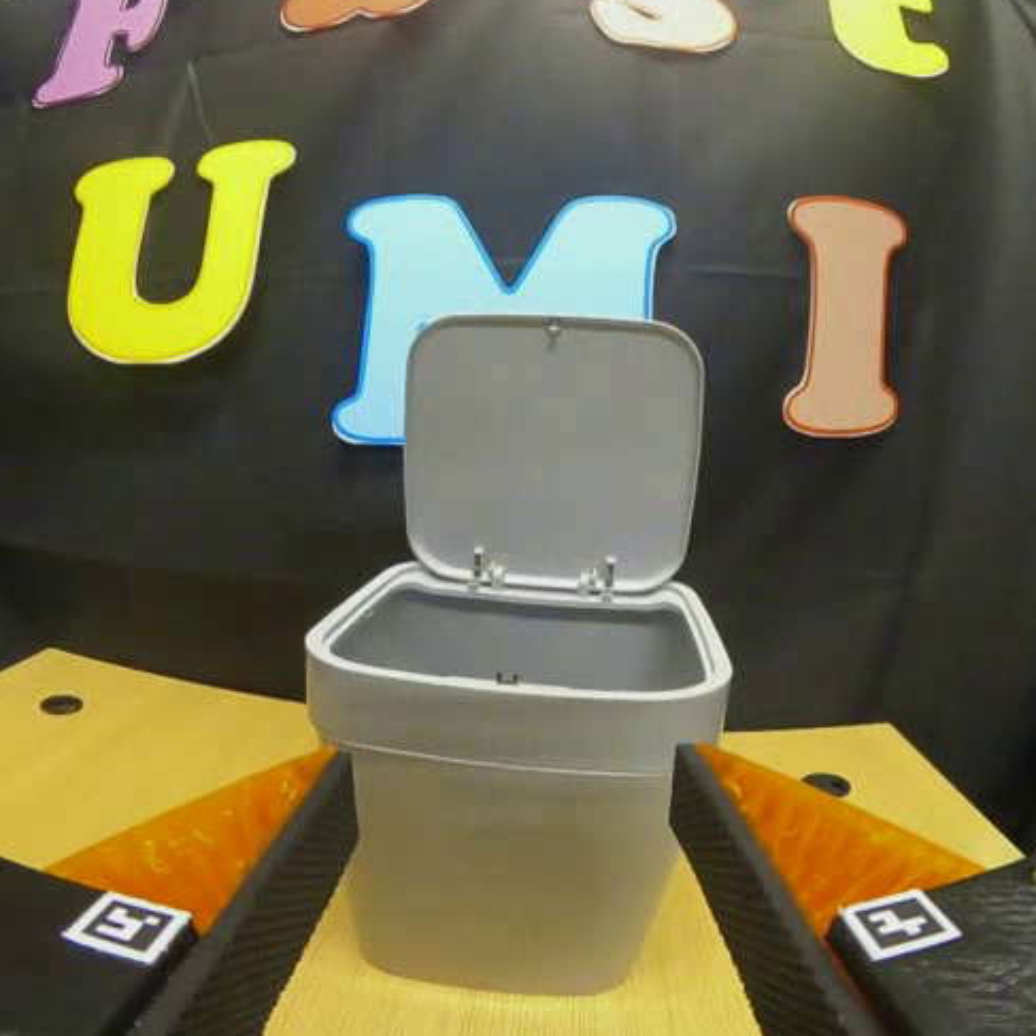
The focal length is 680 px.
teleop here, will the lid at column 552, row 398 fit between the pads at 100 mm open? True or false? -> False.
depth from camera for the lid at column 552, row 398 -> About 17 in.
